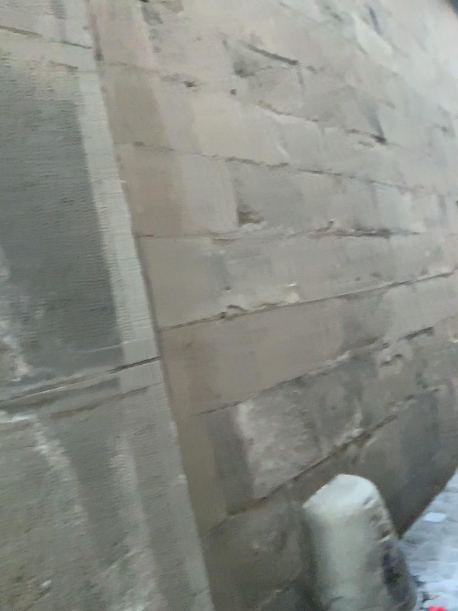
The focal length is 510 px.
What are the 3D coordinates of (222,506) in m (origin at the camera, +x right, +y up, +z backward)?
(-0.02, -0.65, -1.60)

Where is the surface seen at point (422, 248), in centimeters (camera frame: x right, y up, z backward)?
(121, 32, -316)

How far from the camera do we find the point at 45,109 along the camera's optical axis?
50.4 inches

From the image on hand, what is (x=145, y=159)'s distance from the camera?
1.64 metres

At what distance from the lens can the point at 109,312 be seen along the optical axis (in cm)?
131

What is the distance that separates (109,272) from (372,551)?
136cm

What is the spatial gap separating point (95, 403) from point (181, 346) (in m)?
0.42

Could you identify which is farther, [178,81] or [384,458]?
[384,458]

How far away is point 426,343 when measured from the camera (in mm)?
2896

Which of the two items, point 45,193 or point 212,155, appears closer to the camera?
point 45,193

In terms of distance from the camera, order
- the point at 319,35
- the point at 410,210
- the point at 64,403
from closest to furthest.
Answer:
1. the point at 64,403
2. the point at 319,35
3. the point at 410,210

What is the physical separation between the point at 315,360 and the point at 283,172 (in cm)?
82

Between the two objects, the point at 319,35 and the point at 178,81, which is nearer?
the point at 178,81

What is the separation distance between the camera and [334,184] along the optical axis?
8.11 feet

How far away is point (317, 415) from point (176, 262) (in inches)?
34.5

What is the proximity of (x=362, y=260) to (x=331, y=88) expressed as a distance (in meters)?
0.93

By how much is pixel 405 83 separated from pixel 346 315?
7.28ft

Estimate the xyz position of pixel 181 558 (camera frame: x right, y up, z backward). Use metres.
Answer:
(-0.12, -0.68, -1.33)

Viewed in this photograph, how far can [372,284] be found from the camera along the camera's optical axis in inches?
101

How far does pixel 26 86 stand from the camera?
1258 mm

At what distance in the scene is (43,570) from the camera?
3.59 feet

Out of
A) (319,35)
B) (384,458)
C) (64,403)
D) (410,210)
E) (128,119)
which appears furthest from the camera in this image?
(410,210)

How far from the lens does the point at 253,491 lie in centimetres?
171
